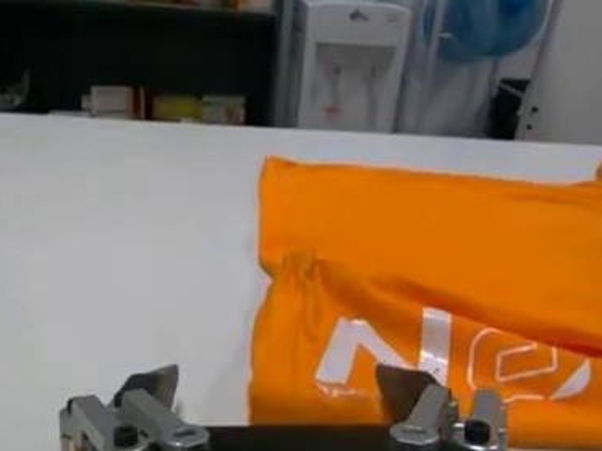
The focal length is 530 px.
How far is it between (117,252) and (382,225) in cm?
19.3

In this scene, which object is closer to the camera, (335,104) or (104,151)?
(104,151)

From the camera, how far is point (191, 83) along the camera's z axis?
1.865m

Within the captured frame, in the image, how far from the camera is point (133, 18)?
1.763 metres

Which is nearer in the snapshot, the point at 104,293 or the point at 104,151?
the point at 104,293

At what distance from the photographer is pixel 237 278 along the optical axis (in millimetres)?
323

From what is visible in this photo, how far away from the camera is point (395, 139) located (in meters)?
0.624

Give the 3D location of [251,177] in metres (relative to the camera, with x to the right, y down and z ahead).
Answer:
(-0.045, -0.043, 0.481)

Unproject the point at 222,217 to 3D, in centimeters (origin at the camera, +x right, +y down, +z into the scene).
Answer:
(-6.0, -0.6, 39.8)

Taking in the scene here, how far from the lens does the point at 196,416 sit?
0.718ft

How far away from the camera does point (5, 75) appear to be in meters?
1.769

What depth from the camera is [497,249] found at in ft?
1.267

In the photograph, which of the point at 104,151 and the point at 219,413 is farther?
the point at 104,151

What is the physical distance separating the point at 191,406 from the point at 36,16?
1.871 m

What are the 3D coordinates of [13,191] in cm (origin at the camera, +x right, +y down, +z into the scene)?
(-22.7, -2.7, 40.4)

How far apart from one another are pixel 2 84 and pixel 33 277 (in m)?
1.759

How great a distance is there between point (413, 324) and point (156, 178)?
0.885 feet

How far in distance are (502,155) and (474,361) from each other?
39.2 cm

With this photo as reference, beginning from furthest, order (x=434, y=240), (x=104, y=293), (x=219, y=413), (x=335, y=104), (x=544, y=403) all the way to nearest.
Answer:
1. (x=335, y=104)
2. (x=434, y=240)
3. (x=104, y=293)
4. (x=544, y=403)
5. (x=219, y=413)

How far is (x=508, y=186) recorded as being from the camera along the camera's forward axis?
0.497 metres

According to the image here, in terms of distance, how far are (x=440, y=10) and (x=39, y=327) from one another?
1589 millimetres

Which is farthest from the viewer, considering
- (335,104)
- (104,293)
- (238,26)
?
(238,26)

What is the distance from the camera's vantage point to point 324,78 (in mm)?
1579
